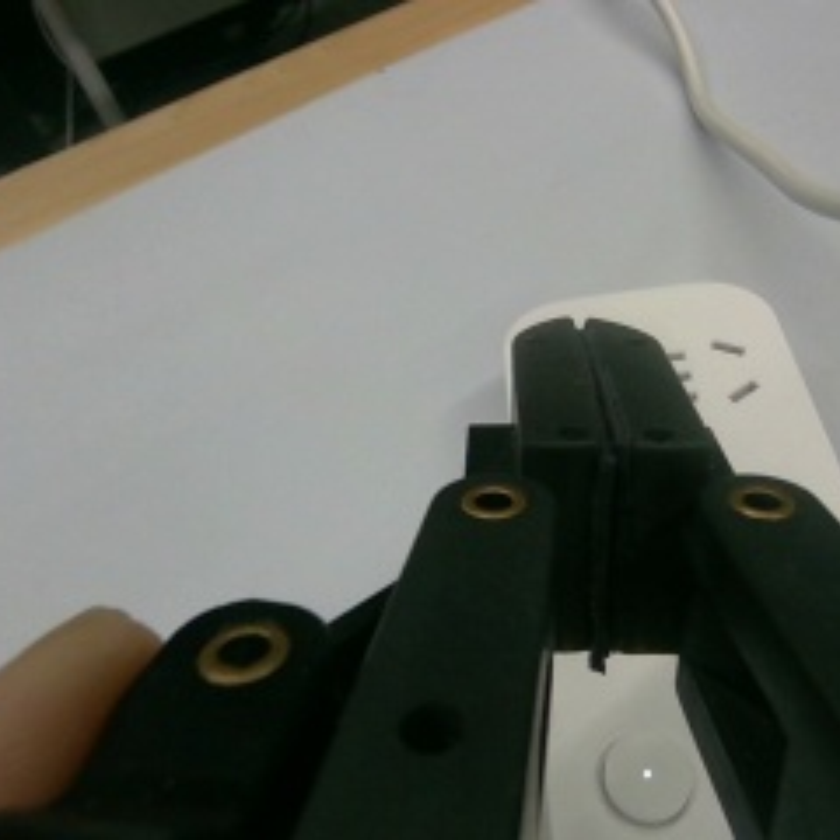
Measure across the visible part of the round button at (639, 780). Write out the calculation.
True size ~ 1.5 cm
Opposite edges: (603, 780), (694, 780)
Size in pixels = 694 - 603 = 91 px
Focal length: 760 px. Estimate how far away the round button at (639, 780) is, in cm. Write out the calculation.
Depth = focal length * true size / size in pixels = 760 * 1.5 / 91 = 12.5 cm
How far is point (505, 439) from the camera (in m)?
0.10
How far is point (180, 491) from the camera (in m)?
0.21
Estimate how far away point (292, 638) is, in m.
0.06
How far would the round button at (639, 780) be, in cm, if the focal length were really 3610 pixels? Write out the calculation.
Depth = focal length * true size / size in pixels = 3610 * 1.5 / 91 = 59.5 cm
